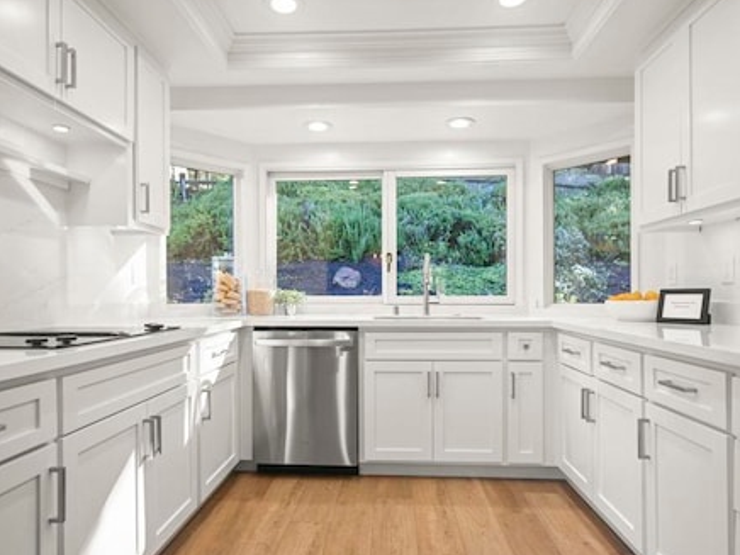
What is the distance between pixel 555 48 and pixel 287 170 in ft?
6.61

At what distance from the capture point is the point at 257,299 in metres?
3.80

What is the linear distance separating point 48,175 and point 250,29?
1.26m

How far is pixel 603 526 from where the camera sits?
2.46m

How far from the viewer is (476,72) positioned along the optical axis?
302 centimetres

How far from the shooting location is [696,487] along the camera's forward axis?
1.62 metres

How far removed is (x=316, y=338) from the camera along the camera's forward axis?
10.5 ft

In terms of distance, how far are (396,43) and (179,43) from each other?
109 cm

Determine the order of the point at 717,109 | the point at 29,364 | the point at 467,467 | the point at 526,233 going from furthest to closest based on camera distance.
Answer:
1. the point at 526,233
2. the point at 467,467
3. the point at 717,109
4. the point at 29,364

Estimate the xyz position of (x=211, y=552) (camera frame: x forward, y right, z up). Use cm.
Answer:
(218, -65, -112)

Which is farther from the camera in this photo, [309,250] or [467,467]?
[309,250]

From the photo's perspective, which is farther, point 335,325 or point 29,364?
point 335,325

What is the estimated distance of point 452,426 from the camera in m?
3.12

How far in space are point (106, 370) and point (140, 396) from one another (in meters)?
0.27

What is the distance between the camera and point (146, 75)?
2634mm

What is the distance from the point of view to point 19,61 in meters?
1.69

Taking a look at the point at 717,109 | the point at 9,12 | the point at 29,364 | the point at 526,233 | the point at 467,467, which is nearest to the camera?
the point at 29,364

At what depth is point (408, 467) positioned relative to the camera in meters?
3.17

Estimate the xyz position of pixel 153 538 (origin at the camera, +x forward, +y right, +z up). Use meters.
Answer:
(1.96, -0.79, -0.96)

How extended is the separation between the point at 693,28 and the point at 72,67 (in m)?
2.39

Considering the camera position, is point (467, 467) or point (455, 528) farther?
point (467, 467)

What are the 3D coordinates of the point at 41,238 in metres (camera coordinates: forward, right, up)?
(2.28, -1.37, 0.16)

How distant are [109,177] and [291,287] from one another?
1.81m
